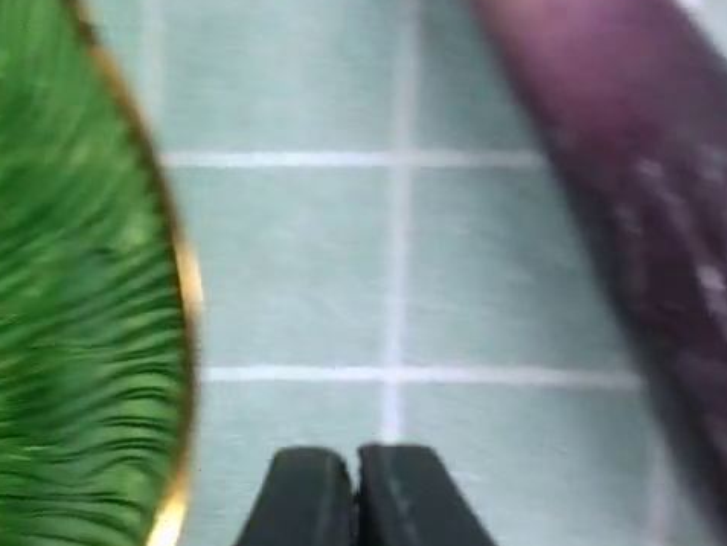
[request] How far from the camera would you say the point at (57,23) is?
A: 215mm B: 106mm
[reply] A
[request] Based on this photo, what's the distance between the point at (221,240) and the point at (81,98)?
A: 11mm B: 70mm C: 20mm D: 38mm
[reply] D
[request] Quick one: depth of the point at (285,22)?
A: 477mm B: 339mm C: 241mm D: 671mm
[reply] C
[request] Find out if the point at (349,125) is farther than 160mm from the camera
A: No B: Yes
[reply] B
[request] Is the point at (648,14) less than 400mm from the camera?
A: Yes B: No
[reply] A
